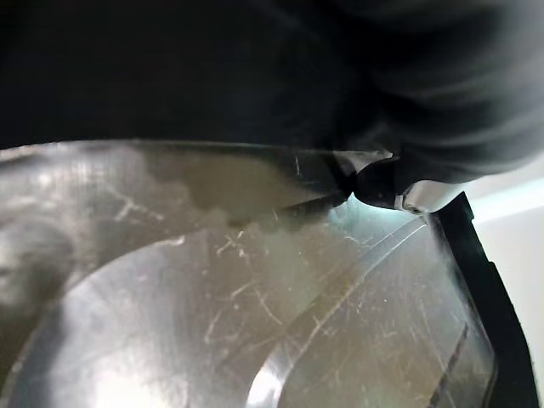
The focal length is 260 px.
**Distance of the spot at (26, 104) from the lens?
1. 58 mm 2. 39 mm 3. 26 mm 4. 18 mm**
2.

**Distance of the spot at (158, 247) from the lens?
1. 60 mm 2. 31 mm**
1.

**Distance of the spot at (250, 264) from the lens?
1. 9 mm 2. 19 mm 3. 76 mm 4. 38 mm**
3.

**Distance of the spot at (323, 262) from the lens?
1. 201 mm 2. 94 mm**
2.

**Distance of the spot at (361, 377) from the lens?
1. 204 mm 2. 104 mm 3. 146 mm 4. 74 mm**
2.

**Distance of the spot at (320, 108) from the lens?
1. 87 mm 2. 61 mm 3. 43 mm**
1.

